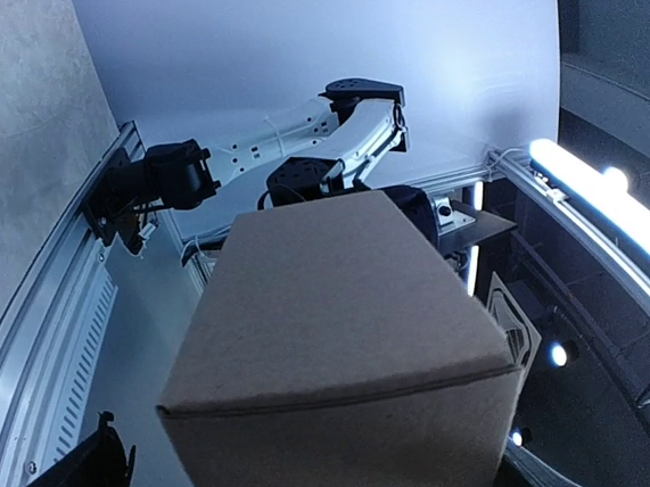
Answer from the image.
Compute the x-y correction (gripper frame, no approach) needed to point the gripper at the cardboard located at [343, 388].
right: 0.007 meters, up: 0.045 meters
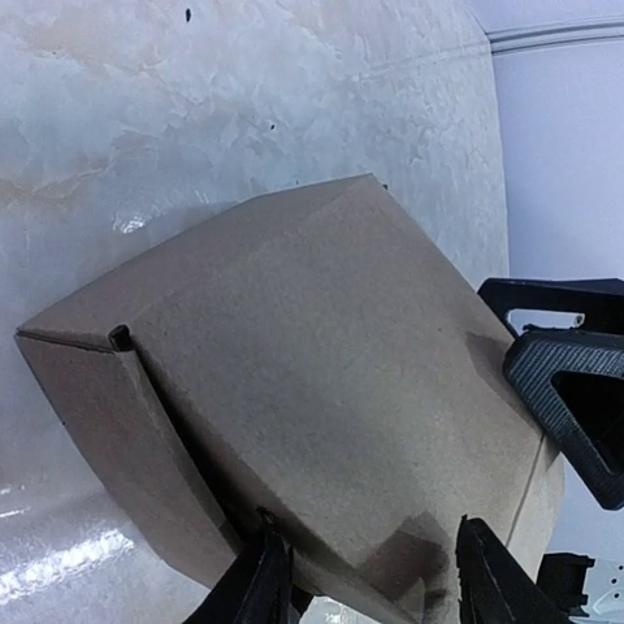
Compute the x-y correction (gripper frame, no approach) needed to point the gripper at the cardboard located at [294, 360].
left: 0.016 meters, up: 0.037 meters
